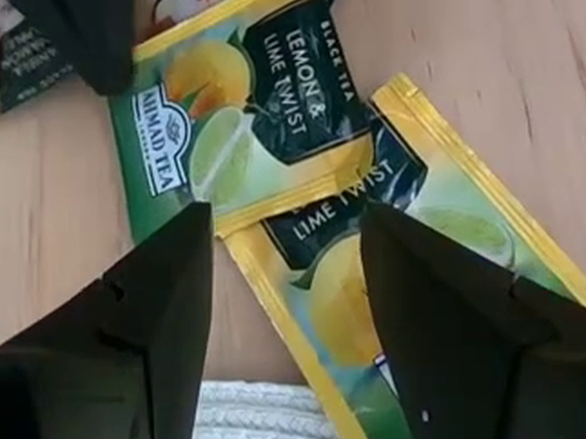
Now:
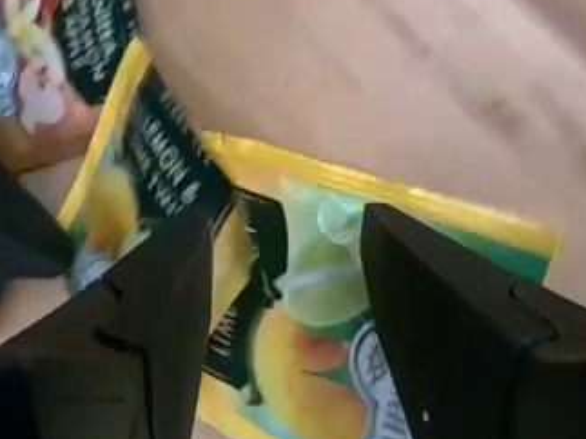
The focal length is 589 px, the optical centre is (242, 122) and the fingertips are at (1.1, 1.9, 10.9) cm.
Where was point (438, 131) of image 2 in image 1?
[575, 199]
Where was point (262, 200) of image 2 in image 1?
[411, 154]
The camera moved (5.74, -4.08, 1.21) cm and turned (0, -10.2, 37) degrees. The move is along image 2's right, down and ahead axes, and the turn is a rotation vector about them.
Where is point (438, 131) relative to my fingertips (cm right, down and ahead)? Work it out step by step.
Same point in image 1: (575, 199)
Lens distortion: small
Without the rotation = (575, 199) rotated by (0, 10.2, -37) degrees = (699, -71)
Parallax in x = 699 - 438 = 261 px
Pixels from centre = 699 - 242 = 457 px
Depth = (focal length * move right - pixels from centre * move ahead) / parallax = (589 * 5.74 - 457 * 1.21) / 261 = (3380.86 - 552.97) / 261 = 2827.89 / 261 = 10.8 cm
Right of the camera = (x - centre x) * depth / focal length = (438 - 242) * 10.8 / 589 = 3.6 cm
Down from the camera = (y - centre y) * depth / focal length = (131 - 122) * 10.8 / 589 = 0.2 cm
From the fingertips = (right, down, depth) - fingertips = (3.6, 0.2, 10.8) - (1.1, 1.9, 10.9) = (2.5, -1.7, -0.1) cm
Would closing now pinch that exact spot? maybe
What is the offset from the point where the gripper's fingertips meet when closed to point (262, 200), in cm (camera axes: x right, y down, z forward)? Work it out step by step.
Same point in image 1: (411, 154)
Lens distortion: small
Without the rotation = (411, 154) rotated by (0, 10.2, -37) degrees = (508, 6)
Parallax in x = 508 - 262 = 246 px
Pixels from centre = 508 - 242 = 266 px
Depth = (focal length * move right - pixels from centre * move ahead) / parallax = (589 * 5.74 - 266 * 1.21) / 246 = (3380.86 - 321.86) / 246 = 3059 / 246 = 12.4 cm
Right of the camera = (x - centre x) * depth / focal length = (262 - 242) * 12.4 / 589 = 0.4 cm
Down from the camera = (y - centre y) * depth / focal length = (200 - 122) * 12.4 / 589 = 1.6 cm
From the fingertips = (right, down, depth) - fingertips = (0.4, 1.6, 12.4) - (1.1, 1.9, 10.9) = (-0.7, -0.3, 1.5) cm
Would closing now pinch that exact spot? maybe
